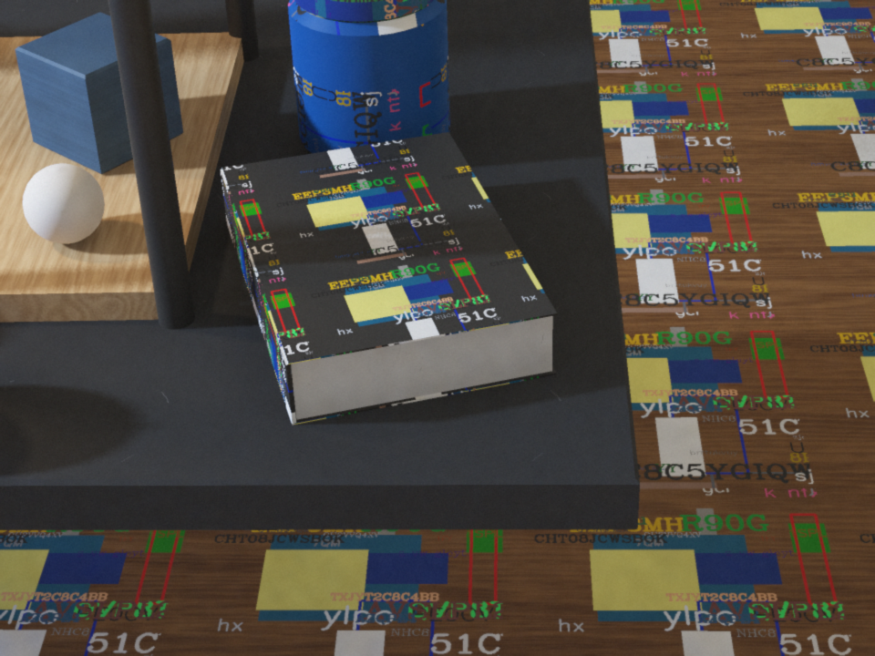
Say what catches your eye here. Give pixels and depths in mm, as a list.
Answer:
- ball (63, 203): 823 mm
- book (384, 277): 781 mm

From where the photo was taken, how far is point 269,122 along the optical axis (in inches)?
38.99

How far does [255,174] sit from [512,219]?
141mm

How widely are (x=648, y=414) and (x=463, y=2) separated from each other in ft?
2.76

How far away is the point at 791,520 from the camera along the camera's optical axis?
5.628ft

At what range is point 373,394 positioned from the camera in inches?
29.58

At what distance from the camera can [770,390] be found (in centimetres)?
190.1

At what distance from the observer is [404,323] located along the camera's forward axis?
748 mm

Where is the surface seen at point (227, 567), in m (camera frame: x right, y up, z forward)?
(-0.217, -0.247, 1.684)

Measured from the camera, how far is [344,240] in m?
0.81

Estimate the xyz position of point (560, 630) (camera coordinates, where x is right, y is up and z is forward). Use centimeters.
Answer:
(12.0, -29.6, 159.6)

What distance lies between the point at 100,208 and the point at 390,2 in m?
0.19

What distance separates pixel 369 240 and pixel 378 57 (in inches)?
5.22

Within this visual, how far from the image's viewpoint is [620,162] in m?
2.35

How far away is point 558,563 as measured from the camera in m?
1.67

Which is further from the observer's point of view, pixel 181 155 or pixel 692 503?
pixel 692 503

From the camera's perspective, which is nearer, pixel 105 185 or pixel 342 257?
pixel 342 257

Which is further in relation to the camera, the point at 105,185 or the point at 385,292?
the point at 105,185
